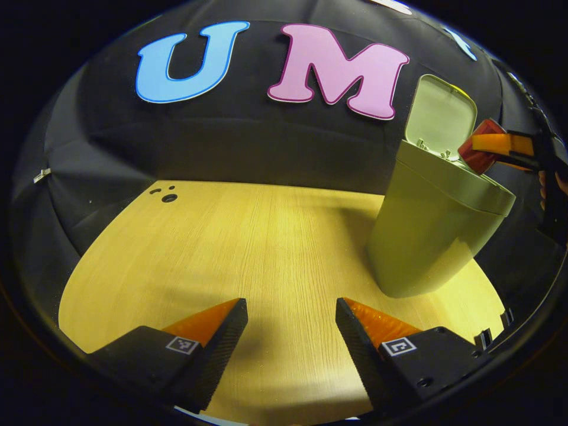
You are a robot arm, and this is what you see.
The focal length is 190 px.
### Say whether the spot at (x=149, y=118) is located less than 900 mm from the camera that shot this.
yes

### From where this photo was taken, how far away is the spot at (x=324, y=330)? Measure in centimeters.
approximately 23.9 cm

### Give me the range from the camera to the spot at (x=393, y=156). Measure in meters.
approximately 0.478 m

